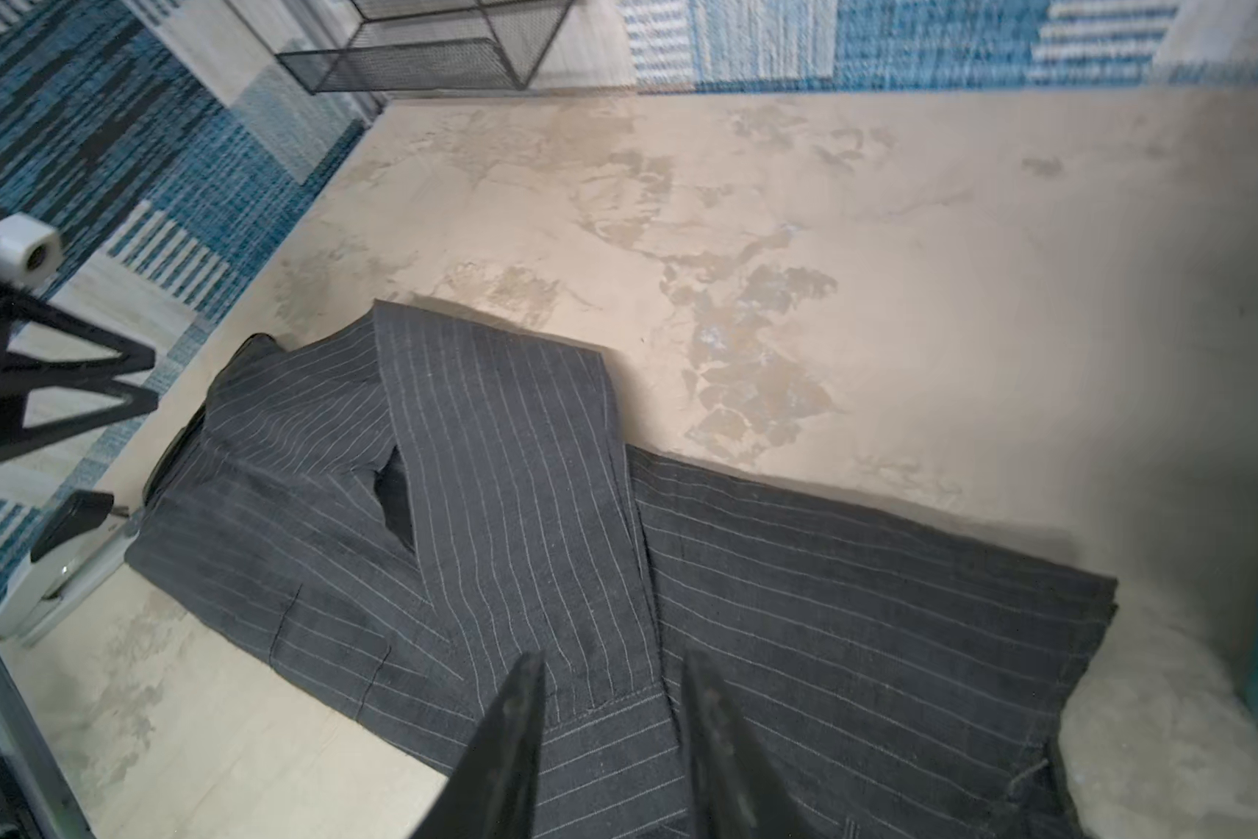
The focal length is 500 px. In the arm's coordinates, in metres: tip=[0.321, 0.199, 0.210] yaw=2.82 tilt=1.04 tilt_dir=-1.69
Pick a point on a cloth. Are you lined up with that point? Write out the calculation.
Cloth: pixel (902, 645)
Going straight down, the gripper lands at: (732, 707)
Gap right in the picture ≈ 0.081 m
Gap up in the picture ≈ 0.021 m
Picture right, in the arm's axes = (cos(yaw), sin(yaw)) = (cos(2.82), sin(2.82)) = (-0.949, 0.316)
Picture up, in the arm's axes = (-sin(yaw), cos(yaw)) = (-0.316, -0.949)
Move = gap right × picture right + gap up × picture up = 0.081 × (-0.949, 0.316) + 0.021 × (-0.316, -0.949) = (-0.084, 0.006) m
Target = tip + move = (0.321, 0.199) + (-0.084, 0.006) = (0.237, 0.205) m
Distance to move = √((-0.084)² + 0.006²) = 0.084 m
Lined up (within 0.02 m)? 0.084 ≥ 0.02, so no
